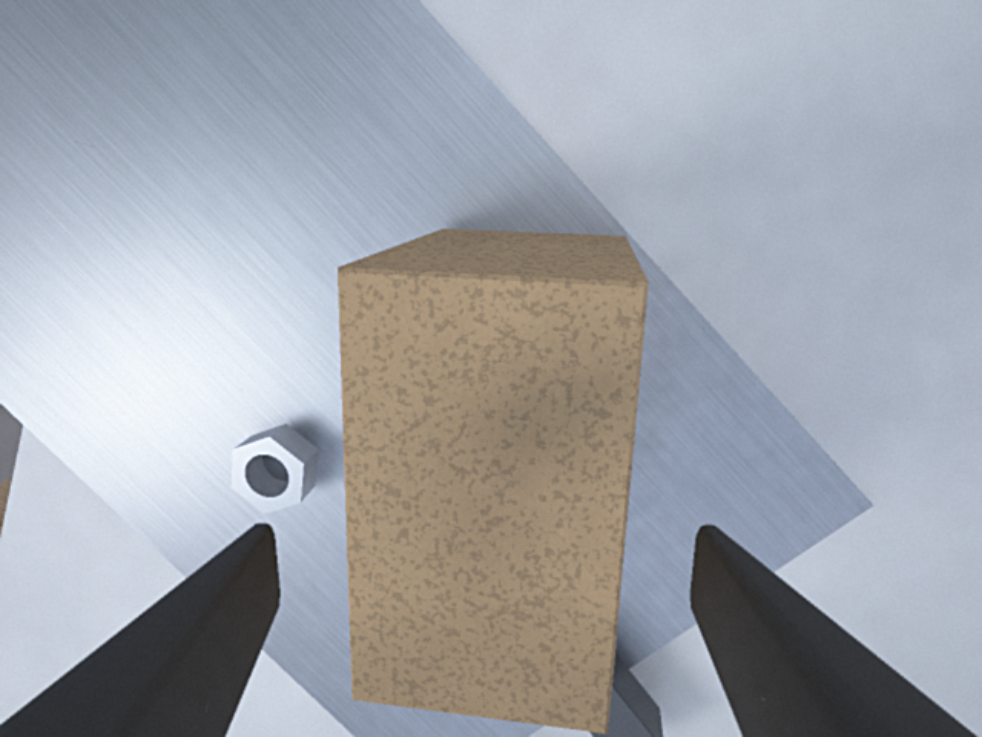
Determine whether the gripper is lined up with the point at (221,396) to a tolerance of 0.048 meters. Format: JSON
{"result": false}
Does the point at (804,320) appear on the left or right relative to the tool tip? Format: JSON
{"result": "right"}
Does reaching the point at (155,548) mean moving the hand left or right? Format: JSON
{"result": "left"}
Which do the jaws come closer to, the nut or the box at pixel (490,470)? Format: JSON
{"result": "box"}
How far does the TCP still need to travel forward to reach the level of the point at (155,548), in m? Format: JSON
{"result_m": 0.143}
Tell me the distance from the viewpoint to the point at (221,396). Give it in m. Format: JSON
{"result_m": 0.249}
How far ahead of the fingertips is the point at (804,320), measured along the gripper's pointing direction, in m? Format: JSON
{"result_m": 0.112}
